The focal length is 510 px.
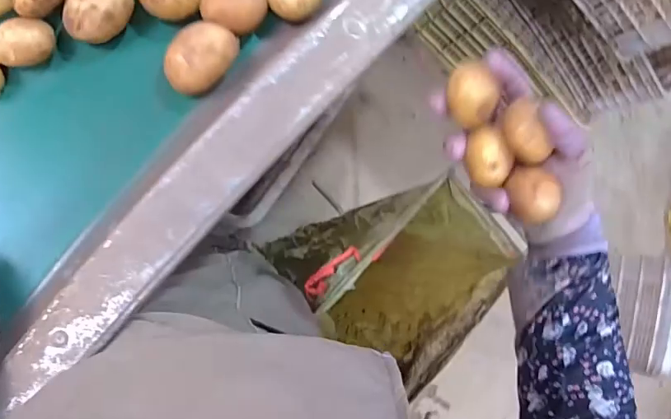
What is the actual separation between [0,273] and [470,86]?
1.223 ft

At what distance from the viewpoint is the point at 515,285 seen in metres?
0.383

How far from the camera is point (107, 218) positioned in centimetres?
35.6

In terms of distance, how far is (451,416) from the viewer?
4.316 ft

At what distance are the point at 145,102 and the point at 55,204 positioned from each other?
4.17 inches

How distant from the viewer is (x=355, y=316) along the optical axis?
3.237 feet

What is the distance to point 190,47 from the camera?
1.133 feet

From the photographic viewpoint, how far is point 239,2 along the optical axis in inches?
14.12

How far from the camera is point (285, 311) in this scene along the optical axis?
0.500 meters

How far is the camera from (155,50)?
375 millimetres

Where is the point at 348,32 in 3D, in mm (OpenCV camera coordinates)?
(16, -132, 365)

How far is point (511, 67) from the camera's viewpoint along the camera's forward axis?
34.2cm

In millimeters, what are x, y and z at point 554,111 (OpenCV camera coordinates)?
(147, -70, 314)

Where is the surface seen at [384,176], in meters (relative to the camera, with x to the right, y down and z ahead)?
(0.136, -0.093, 1.408)
